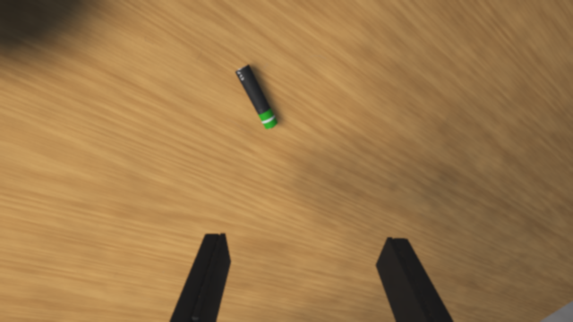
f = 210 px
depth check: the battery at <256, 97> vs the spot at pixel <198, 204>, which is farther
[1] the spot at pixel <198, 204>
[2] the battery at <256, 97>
1
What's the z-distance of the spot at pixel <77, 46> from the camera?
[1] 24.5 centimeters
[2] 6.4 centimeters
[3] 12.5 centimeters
3
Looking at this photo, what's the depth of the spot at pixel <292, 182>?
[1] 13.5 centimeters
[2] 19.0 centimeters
2
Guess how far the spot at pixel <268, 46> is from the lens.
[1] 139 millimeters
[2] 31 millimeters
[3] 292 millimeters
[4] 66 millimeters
1
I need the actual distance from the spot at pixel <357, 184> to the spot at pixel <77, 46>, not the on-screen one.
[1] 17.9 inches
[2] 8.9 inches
2
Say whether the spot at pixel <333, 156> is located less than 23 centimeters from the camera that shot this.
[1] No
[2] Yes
2
